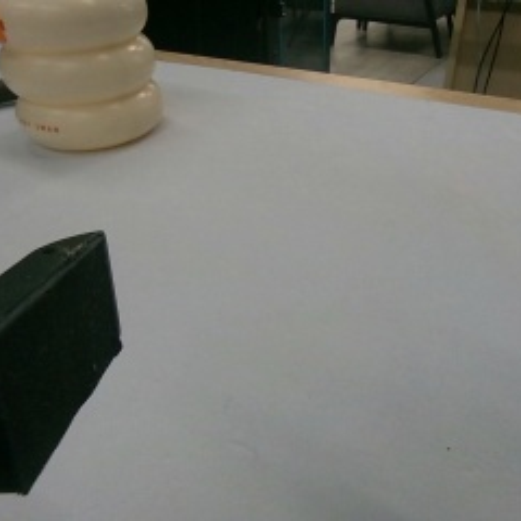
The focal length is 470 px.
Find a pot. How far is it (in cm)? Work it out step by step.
Location: (79, 74)
Opposite edges: (1, 75), (150, 75)
Apparent size = 150 - 1 = 149 px
True size ≈ 9.3 cm
Depth = focal length · true size / apparent size = 470 · 9.3 / 149 = 29.3 cm
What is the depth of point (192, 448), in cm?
15.0
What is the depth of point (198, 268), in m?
0.223
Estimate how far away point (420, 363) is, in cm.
17.6
